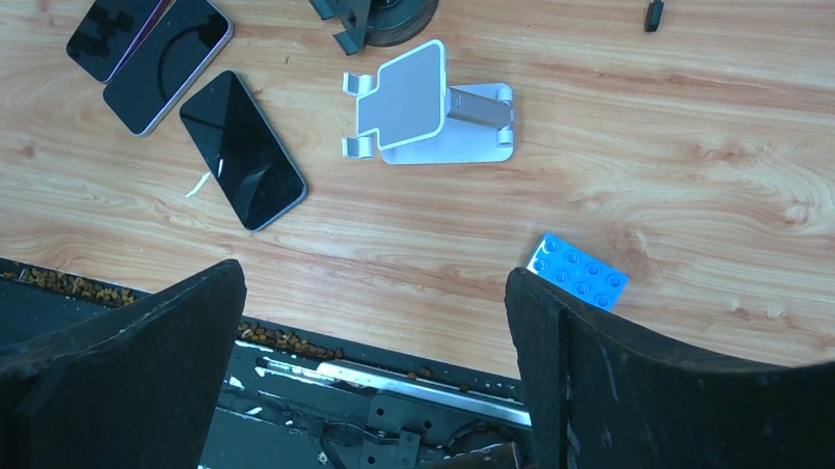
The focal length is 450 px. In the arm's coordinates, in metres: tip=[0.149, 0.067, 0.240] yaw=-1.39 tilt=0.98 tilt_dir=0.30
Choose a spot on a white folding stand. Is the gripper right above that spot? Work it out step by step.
White folding stand: pixel (438, 123)
Spot straight below the gripper: (433, 262)
Offset right in the picture ≈ 0.014 m
Offset up in the picture ≈ 0.089 m
Picture right, in the arm's axes = (cos(yaw), sin(yaw)) = (cos(-1.39), sin(-1.39)) = (0.180, -0.984)
Picture up, in the arm's axes = (-sin(yaw), cos(yaw)) = (0.984, 0.180)
Move = offset right * picture right + offset up * picture up = 0.014 * (0.180, -0.984) + 0.089 * (0.984, 0.180) = (0.090, 0.002) m
Goal = tip + move = (0.149, 0.067) + (0.090, 0.002) = (0.239, 0.069) m
Distance to move = sqrt(0.090^2 + 0.002^2) = 0.090 m
Lined up (within 0.02 m)? 0.090 >= 0.02, so no
